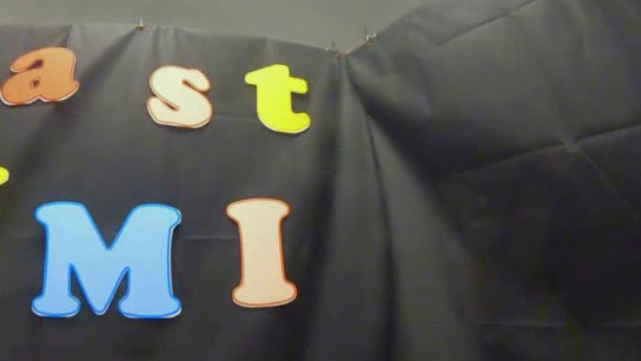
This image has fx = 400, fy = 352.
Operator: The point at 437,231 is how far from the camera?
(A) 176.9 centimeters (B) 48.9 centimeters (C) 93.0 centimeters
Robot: (C) 93.0 centimeters
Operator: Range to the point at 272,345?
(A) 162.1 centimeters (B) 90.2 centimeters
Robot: (B) 90.2 centimeters
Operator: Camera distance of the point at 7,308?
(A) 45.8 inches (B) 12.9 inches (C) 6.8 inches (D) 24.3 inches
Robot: (D) 24.3 inches
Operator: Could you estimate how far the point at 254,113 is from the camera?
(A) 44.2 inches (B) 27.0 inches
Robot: (A) 44.2 inches
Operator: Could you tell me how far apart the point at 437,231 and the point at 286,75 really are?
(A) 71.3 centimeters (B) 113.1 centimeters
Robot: (A) 71.3 centimeters
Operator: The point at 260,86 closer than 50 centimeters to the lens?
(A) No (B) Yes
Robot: (A) No
